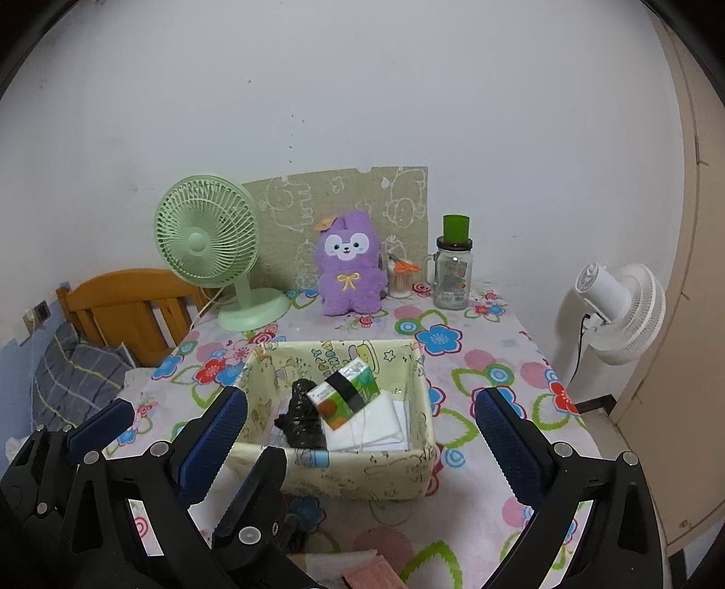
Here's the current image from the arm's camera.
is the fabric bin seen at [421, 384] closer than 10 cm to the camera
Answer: No.
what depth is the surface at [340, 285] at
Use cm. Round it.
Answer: Around 54 cm.
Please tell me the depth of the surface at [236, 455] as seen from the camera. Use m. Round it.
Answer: Around 0.20 m.
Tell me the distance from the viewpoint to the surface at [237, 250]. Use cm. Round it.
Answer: Around 44 cm.
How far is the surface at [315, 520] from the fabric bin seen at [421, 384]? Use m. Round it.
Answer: Around 0.18 m.
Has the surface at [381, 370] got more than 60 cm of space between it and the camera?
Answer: No.
